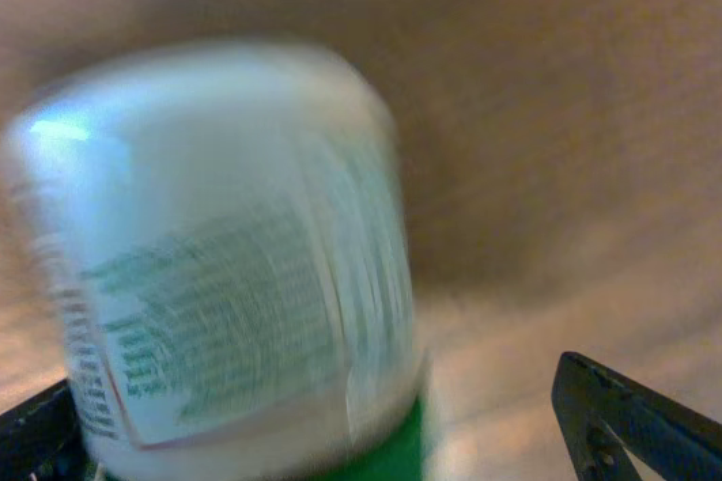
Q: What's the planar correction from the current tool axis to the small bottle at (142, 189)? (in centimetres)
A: Shift 3.5 centimetres left and 4.5 centimetres up.
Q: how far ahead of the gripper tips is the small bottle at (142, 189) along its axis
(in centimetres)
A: Close to 1.0 centimetres.
